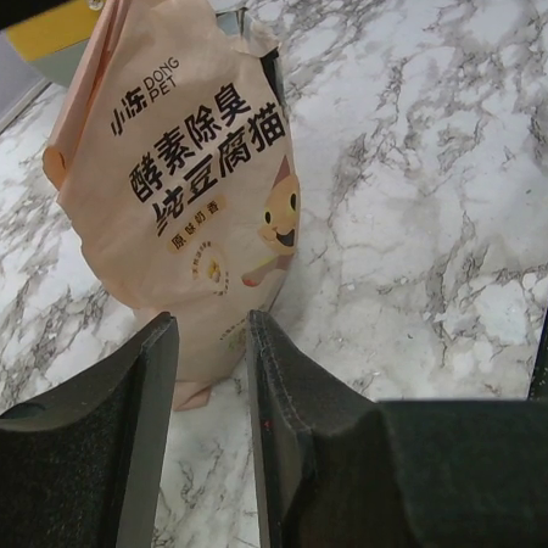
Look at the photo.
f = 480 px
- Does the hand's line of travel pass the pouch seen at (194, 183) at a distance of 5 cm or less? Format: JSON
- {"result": false}
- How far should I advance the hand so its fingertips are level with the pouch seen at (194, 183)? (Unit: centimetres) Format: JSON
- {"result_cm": 15.0}
